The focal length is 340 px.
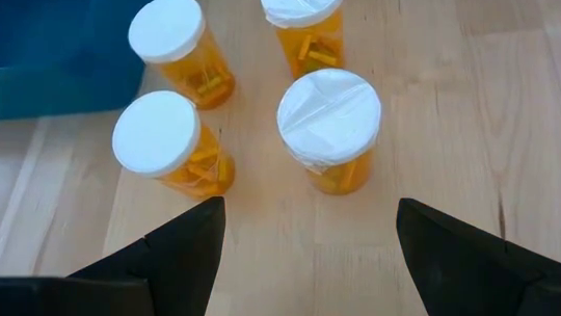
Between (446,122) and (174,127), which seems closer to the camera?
(174,127)

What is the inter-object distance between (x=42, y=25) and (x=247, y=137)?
0.862 ft

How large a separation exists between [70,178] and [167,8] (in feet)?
0.486

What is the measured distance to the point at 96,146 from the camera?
0.844 feet

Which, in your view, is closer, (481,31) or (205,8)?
(481,31)

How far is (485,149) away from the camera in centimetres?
19.3

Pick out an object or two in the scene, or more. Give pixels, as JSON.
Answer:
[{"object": "amber bottles", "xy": [339, 172]}]

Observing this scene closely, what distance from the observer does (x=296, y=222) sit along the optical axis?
0.201m

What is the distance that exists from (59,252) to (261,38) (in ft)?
0.695

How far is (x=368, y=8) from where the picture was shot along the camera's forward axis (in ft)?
0.828

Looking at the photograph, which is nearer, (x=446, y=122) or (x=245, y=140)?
(x=446, y=122)

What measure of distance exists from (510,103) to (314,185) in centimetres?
12.7

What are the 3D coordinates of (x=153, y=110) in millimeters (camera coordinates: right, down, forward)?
(-65, -24, 170)

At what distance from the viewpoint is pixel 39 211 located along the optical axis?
245mm

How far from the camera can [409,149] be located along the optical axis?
20.3 centimetres

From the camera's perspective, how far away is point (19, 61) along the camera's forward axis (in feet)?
1.032

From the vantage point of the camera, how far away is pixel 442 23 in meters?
0.234

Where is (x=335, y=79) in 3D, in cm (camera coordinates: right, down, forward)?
(2.4, -3.5, 15.1)
